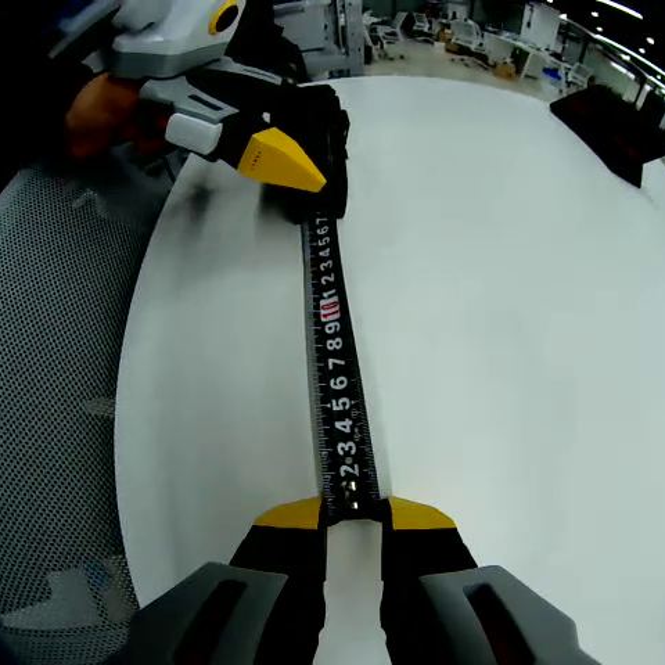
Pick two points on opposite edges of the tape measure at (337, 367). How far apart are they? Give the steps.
Actual size ≈ 2.1 cm
Edge pixels: (311, 371), (357, 365)
Apparent size = sqrt((357 - 311)^2 + (371 - 365)^2) = 46 px
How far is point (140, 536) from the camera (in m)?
0.117
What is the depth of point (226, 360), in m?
0.154
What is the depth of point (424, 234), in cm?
17.7
